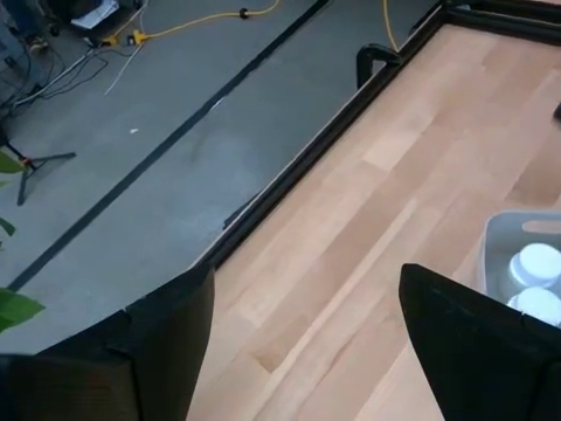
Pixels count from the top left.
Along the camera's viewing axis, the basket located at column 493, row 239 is 431 mm out.
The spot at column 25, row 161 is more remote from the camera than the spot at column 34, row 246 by 289 mm.
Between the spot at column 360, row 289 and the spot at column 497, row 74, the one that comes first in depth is the spot at column 360, row 289.
